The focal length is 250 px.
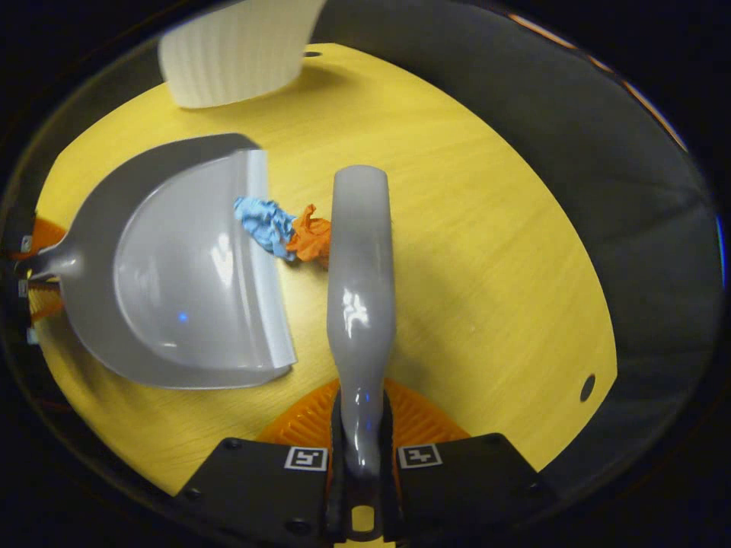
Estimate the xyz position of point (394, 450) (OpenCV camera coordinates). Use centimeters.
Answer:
(1.1, 6.9, 6.6)

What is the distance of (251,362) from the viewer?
0.144m

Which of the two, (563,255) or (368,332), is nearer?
(368,332)

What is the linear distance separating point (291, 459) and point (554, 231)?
0.322 m

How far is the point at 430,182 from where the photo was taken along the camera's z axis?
198 mm

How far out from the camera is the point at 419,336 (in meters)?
0.163

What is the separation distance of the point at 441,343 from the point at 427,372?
0.025 m

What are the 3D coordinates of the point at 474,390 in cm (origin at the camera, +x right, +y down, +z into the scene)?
(8.6, 9.9, 16.0)

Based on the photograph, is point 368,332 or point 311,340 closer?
point 368,332

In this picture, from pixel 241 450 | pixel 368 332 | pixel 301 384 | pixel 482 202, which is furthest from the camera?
pixel 482 202

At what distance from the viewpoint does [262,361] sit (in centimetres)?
14.5

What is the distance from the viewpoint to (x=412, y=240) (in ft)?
0.588

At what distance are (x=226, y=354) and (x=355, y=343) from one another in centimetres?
10.6

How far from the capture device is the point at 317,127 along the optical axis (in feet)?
0.634

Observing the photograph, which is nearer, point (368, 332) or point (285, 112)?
point (368, 332)

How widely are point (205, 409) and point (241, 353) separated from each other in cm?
5.8

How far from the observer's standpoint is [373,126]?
0.205m

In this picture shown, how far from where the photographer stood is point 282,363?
14.4 cm

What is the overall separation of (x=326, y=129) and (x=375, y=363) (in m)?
0.221

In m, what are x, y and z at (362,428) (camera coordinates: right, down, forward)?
(0.000, 0.070, 0.083)

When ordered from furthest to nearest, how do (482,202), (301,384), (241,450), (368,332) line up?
1. (482,202)
2. (301,384)
3. (368,332)
4. (241,450)

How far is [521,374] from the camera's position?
171 millimetres

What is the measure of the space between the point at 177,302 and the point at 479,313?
224 mm
